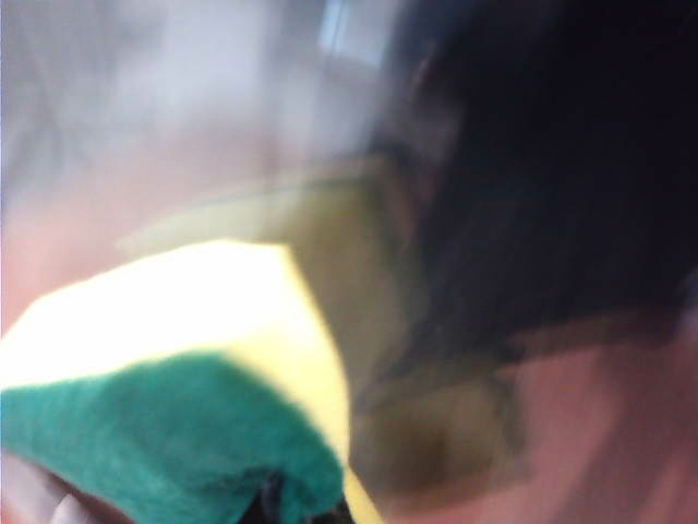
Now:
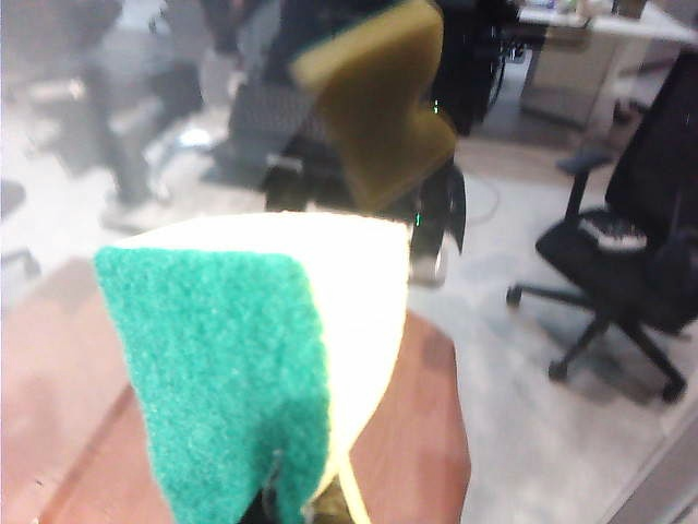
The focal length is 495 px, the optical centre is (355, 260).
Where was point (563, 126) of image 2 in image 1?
out of view
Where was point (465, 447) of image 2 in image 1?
out of view
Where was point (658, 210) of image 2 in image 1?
out of view
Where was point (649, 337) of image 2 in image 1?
out of view
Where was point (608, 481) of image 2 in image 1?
out of view
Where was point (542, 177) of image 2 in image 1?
out of view
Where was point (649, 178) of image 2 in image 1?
out of view
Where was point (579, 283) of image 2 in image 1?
out of view
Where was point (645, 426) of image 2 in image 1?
out of view
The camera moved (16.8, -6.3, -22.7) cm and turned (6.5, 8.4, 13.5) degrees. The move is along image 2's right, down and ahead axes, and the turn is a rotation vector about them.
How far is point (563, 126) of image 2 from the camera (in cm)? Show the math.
Match in image 1: out of view, so can't triangulate
Estimated depth ≈ 371.3 cm
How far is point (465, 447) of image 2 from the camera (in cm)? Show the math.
Match in image 1: out of view, so can't triangulate
Estimated depth ≈ 71.9 cm
